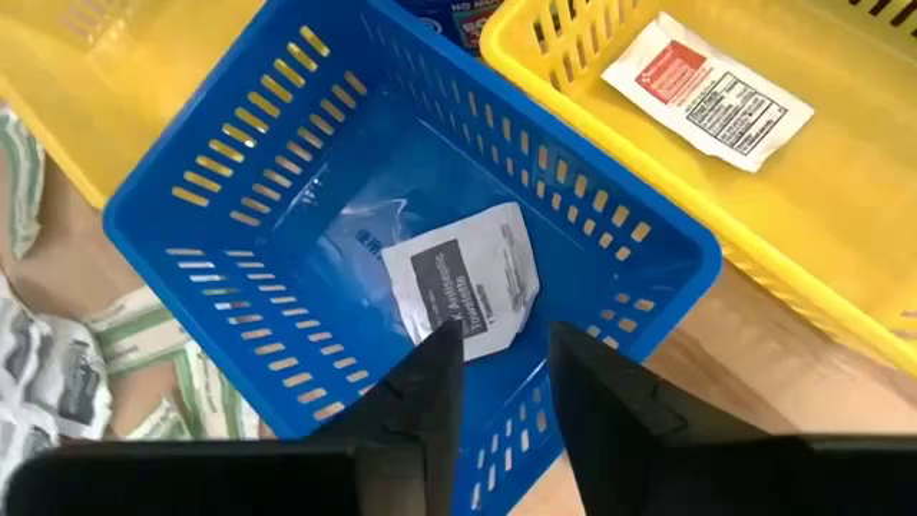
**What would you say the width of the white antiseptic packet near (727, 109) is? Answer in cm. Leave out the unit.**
3.3

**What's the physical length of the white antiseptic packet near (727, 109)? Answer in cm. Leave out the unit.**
6.3

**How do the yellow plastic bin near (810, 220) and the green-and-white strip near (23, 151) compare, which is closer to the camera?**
yellow plastic bin

